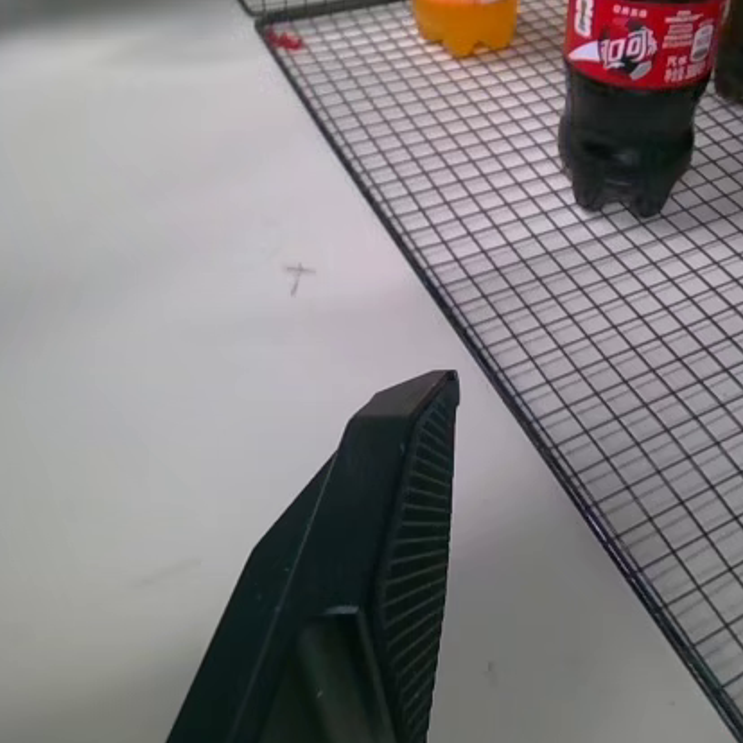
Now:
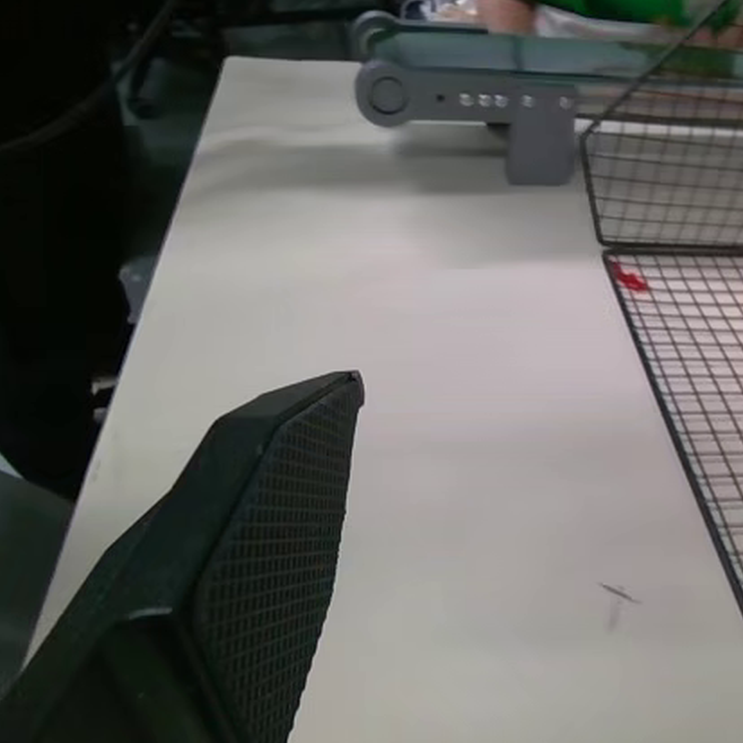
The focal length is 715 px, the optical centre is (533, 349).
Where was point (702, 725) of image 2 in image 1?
[380, 333]
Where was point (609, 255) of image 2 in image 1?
[262, 26]
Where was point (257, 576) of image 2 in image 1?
on the gripper
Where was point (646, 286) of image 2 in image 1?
[303, 43]
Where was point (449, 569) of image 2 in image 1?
[144, 294]
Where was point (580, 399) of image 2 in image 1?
[248, 145]
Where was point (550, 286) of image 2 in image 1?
[205, 63]
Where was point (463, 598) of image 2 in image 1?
[161, 309]
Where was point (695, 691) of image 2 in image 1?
[372, 314]
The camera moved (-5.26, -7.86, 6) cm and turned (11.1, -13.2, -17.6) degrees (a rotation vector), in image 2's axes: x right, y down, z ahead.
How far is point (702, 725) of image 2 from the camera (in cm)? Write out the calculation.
Match in image 1: (380, 333)
Lens distortion: small
Without the rotation = (380, 333) rotated by (-11.1, 13.2, 17.6) degrees = (535, 450)
Parallax in y = 450 - 725 = -275 px
Pixels from centre = 450 - 349 = 101 px
Depth = (focal length · move down - pixels from centre · move ahead) / parallax = (715 · (-7.86) - 101 · 6) / (-275) = (-5619.9 - 606) / (-275) = -6225.9 / (-275) = 22.6 cm
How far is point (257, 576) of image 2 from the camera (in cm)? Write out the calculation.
Match in image 1: it moves with the camera, so can't triangulate
Estimated depth ≈ 6.8 cm
